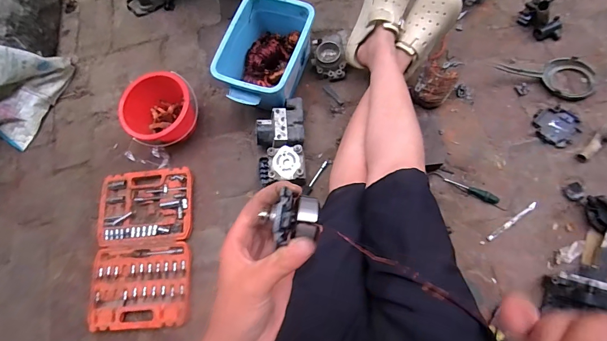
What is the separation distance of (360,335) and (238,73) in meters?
0.691

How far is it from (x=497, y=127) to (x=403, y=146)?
0.362 m

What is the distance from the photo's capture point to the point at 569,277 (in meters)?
0.655

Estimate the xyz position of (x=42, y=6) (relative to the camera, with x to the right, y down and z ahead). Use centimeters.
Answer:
(-75.6, -47.6, 98.2)

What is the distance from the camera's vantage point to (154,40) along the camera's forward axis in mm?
1023

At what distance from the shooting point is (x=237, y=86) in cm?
81.2

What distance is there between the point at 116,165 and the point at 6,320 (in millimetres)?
467

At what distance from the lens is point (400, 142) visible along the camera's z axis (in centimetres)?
60.8

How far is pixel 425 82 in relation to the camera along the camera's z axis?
2.654 ft

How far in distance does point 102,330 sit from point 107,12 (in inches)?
36.37

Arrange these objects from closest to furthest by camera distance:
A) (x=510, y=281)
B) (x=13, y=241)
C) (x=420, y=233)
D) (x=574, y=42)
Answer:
(x=420, y=233)
(x=510, y=281)
(x=574, y=42)
(x=13, y=241)

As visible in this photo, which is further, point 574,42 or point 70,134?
point 70,134

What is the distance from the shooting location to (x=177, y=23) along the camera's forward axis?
1032mm

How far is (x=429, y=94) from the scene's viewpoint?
2.672 ft

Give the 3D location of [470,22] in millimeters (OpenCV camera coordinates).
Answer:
(440, -390, 894)

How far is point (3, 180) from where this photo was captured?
0.967m

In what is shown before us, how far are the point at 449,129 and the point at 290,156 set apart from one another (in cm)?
39.8

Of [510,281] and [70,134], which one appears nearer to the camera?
[510,281]

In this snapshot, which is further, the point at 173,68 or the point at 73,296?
the point at 173,68

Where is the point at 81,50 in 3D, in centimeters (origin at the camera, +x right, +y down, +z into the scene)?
(-68.5, -37.0, 104.4)

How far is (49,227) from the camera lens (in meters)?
0.913

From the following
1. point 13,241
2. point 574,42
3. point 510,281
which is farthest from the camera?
point 13,241

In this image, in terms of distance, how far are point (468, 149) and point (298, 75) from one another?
18.34 inches
